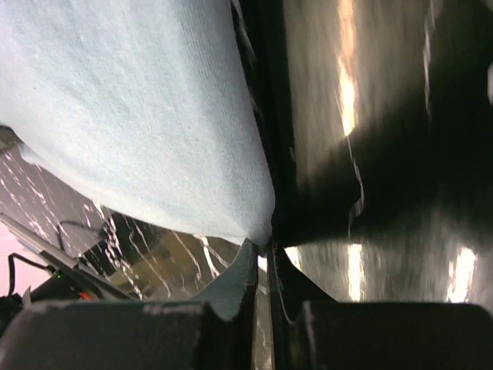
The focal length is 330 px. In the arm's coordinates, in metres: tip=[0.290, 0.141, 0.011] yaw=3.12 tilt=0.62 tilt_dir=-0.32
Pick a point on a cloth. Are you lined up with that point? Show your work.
Cloth: pixel (124, 95)
Where the gripper would land, going straight down: (262, 244)
Gap right in the picture ≈ -0.069 m
Gap up in the picture ≈ 0.057 m
Picture right, in the arm's axes = (cos(yaw), sin(yaw)) = (cos(3.12), sin(3.12)) = (-1.000, 0.022)
Picture up, in the arm's axes = (-sin(yaw), cos(yaw)) = (-0.022, -1.000)
Move = gap right · picture right + gap up · picture up = -0.069 · (-1.000, 0.022) + 0.057 · (-0.022, -1.000) = (0.068, -0.059) m
New position = tip + move = (0.290, 0.141) + (0.068, -0.059) = (0.358, 0.082) m
Length of the move = √(0.068² + (-0.059)²) = 0.090 m
Lined up (within 0.02 m)? 0.090 ≥ 0.02, so no
